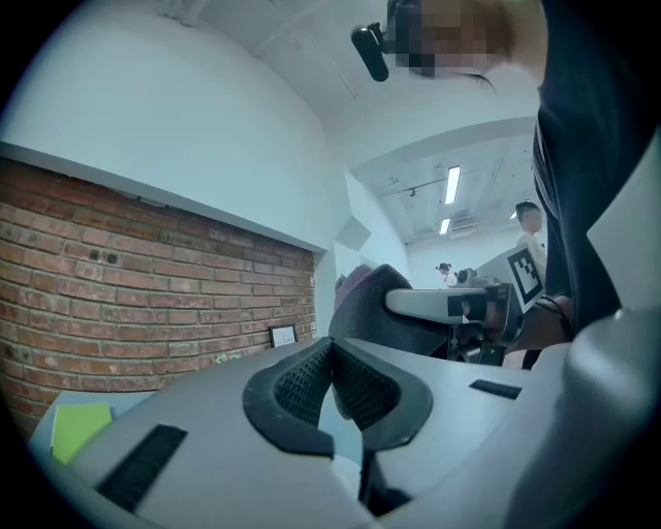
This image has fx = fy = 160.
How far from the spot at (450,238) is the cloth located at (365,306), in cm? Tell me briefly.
Looks like 599.7 cm.
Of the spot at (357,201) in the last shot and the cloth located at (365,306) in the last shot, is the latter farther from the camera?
nope
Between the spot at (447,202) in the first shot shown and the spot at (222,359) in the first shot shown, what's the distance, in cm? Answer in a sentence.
It's about 429.9 cm.
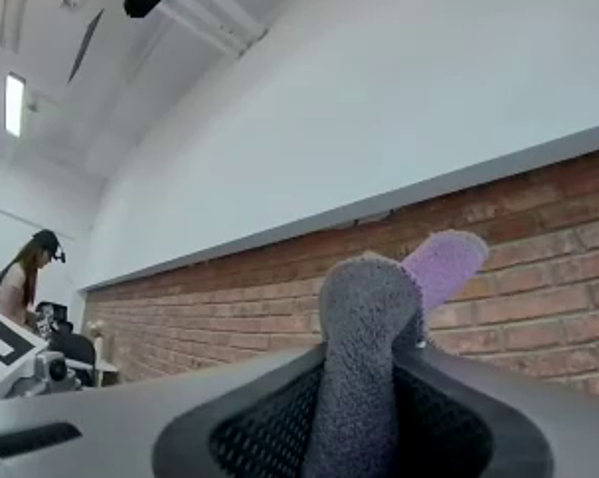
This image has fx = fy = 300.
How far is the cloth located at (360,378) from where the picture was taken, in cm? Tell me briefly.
Roughly 8.9 cm.
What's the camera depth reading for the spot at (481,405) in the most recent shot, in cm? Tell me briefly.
Roughly 6.1 cm from the viewpoint.
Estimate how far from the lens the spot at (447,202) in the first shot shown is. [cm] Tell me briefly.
291.1 cm, roughly.
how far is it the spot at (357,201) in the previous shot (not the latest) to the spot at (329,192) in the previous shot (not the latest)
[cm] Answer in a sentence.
That's roughly 23.1 cm.
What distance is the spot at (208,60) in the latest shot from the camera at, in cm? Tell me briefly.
Roughly 221.1 cm from the viewpoint.
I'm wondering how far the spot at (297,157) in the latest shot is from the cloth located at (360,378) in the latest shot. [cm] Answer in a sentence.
I'd say 93.9 cm.
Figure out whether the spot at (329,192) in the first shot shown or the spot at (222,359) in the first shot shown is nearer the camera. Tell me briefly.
the spot at (222,359) in the first shot shown
